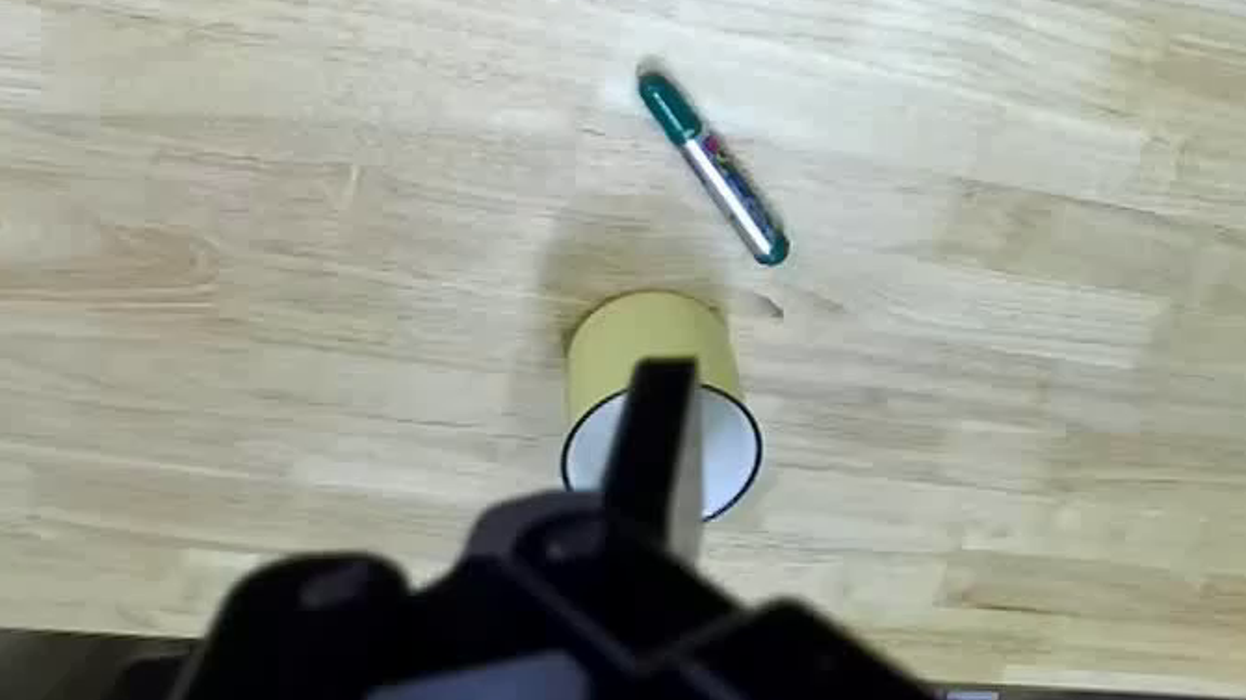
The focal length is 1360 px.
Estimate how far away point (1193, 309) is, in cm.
77.6
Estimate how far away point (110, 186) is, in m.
0.616
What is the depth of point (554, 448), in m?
0.746
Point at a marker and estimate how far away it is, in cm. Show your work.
Position in the image: (710, 158)
Endpoints: (643, 68), (782, 260)
Size in pixels = sqrt((782 - 643)^2 + (260 - 68)^2) = 237 px
Physical size ≈ 12.1 cm
Distance from the camera = focal length * physical size / size in pixels = 1360 * 12.1 / 237 = 69.4 cm
